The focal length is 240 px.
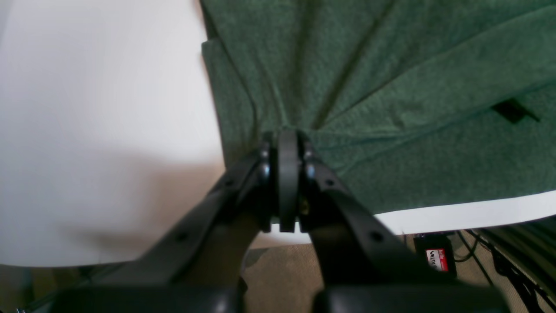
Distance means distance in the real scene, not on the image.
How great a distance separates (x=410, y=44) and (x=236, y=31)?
112 mm

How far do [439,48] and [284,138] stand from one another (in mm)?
109

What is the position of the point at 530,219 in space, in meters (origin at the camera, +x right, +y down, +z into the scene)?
(0.141, 0.035, 0.131)

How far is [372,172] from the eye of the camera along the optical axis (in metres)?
0.149

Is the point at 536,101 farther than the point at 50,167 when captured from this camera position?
No

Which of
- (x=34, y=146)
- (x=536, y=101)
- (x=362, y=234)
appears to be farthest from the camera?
(x=34, y=146)

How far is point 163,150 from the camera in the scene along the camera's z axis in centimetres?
18.9

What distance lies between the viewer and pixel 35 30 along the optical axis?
0.704ft

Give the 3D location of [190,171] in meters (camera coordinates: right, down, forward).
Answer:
(-0.071, 0.010, 0.184)

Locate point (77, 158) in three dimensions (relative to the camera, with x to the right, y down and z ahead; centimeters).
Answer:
(-19.0, 0.0, 21.6)

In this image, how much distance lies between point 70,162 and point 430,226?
302 mm

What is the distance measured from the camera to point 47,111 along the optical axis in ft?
0.721

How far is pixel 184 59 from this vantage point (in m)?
0.174

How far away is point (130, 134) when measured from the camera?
0.196m

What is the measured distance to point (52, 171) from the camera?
22.7cm

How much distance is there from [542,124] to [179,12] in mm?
239

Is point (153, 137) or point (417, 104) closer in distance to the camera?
point (417, 104)

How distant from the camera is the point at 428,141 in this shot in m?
0.141

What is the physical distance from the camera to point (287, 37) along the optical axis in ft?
0.512

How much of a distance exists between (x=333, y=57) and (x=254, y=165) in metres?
0.095

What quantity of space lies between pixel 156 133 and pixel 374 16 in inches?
6.94

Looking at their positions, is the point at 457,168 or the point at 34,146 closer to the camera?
the point at 457,168

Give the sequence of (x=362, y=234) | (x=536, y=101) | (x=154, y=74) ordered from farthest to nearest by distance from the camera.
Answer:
(x=154, y=74)
(x=536, y=101)
(x=362, y=234)
